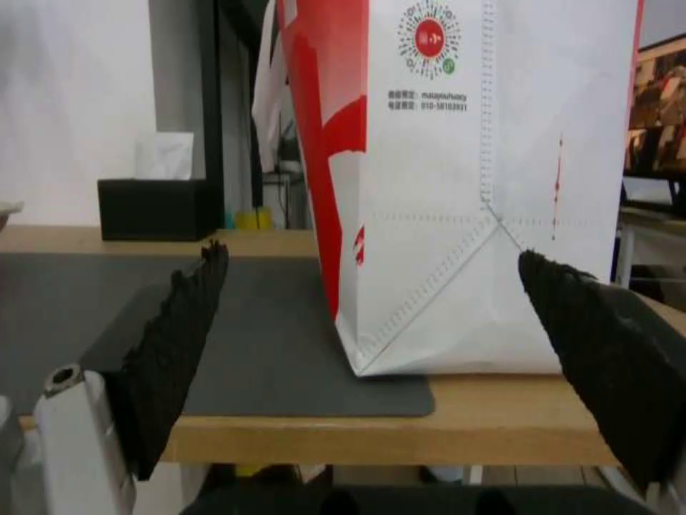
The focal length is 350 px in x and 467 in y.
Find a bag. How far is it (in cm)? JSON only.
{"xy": [463, 122], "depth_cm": 25.0}
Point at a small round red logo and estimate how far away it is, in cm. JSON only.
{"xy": [429, 36], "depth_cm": 24.5}
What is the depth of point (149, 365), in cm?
7.8
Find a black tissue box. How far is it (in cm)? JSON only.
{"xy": [139, 209], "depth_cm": 70.4}
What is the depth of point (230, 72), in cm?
113.5
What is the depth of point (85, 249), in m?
0.62
